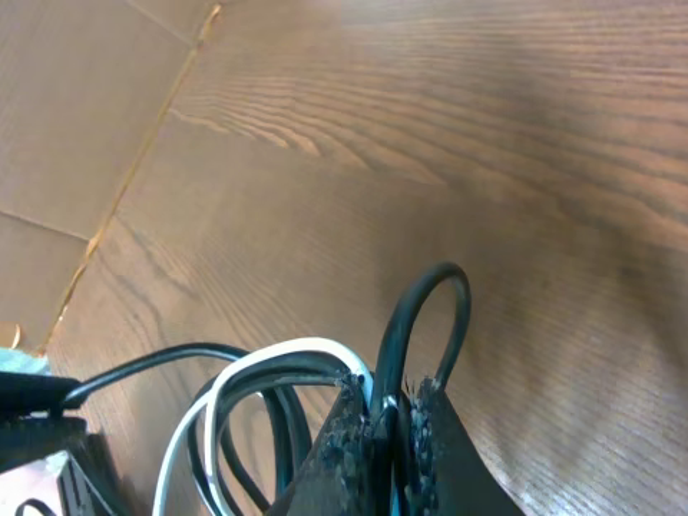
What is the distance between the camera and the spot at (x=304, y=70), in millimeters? around 512mm
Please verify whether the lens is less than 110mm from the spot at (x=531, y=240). nope
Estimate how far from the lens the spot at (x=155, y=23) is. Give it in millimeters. around 784mm
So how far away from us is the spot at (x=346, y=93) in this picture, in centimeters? around 43.7cm
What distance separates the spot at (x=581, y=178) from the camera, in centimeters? around 24.2cm
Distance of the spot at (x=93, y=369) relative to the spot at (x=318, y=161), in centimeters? around 44.2cm
